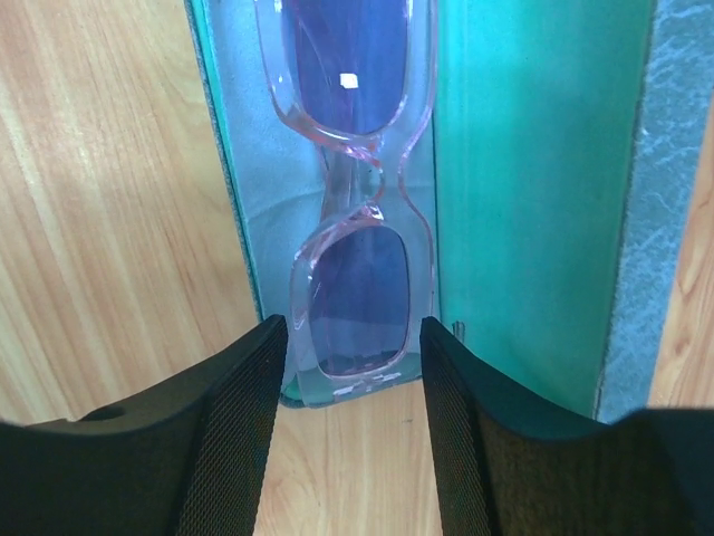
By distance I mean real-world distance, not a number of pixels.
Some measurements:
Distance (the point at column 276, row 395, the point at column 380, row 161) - 2.9 inches.
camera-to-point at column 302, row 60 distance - 5.1 inches.
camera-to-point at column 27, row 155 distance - 5.2 inches.
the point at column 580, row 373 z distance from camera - 4.2 inches.
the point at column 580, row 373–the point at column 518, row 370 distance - 1.2 inches.
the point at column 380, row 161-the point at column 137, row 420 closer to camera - The point at column 137, row 420.
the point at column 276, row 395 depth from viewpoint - 5.2 inches.
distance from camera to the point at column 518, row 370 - 5.4 inches.
